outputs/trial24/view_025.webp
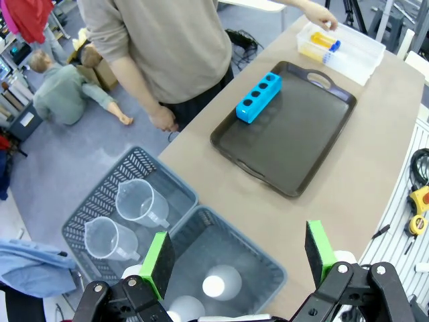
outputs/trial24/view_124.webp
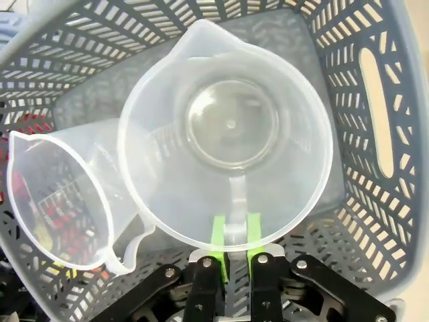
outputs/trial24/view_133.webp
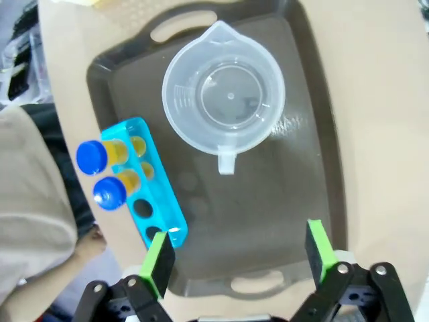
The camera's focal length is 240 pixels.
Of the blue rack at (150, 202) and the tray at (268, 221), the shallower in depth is the blue rack.
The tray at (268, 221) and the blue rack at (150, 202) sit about 163 millimeters from each other.
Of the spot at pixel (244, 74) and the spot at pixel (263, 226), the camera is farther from the spot at pixel (263, 226).
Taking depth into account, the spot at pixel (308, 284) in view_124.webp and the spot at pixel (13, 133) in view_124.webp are 183 millimeters apart.
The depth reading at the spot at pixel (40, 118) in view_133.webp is 404 millimeters.
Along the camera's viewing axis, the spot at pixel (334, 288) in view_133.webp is 78 millimeters out.
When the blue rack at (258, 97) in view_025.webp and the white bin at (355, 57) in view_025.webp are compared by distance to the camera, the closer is the blue rack.
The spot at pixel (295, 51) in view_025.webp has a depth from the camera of 794 millimeters.
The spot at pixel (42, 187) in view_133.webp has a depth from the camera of 353 millimeters.
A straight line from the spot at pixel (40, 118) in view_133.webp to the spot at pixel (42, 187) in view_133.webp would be 155 millimeters long.
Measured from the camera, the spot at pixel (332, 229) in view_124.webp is 201 millimeters away.
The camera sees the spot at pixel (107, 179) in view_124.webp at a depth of 126 millimeters.
